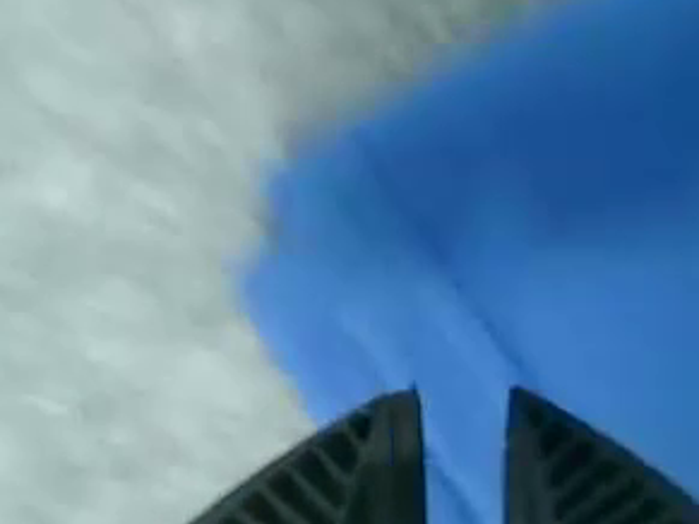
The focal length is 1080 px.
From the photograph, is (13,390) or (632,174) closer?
(632,174)

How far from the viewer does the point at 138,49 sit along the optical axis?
171mm

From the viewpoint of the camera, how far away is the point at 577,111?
0.153 metres

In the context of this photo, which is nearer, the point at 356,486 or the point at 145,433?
the point at 356,486

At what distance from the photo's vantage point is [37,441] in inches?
7.23

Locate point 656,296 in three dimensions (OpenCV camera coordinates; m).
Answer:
(0.045, 0.005, 0.154)

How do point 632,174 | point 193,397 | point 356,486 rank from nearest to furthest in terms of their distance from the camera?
1. point 356,486
2. point 632,174
3. point 193,397

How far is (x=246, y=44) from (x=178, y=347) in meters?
0.048

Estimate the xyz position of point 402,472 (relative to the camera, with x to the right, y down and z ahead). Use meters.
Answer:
(0.006, 0.023, 0.121)

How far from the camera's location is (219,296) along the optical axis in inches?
6.77

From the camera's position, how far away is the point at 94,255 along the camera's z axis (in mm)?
177

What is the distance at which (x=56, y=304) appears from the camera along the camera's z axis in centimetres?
18.0

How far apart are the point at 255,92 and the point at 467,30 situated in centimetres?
3.4

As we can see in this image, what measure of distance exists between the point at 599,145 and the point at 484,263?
0.024 metres

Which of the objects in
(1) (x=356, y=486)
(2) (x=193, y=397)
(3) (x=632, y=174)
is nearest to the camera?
(1) (x=356, y=486)

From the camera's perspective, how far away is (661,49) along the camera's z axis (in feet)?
0.487

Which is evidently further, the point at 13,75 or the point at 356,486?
the point at 13,75

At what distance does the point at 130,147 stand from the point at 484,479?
0.245 ft

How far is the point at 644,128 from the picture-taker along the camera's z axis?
0.151 m

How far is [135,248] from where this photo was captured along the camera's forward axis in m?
0.175

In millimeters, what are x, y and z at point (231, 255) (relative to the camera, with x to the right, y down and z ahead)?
(-18, -1, 171)

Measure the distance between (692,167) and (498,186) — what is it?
28 millimetres
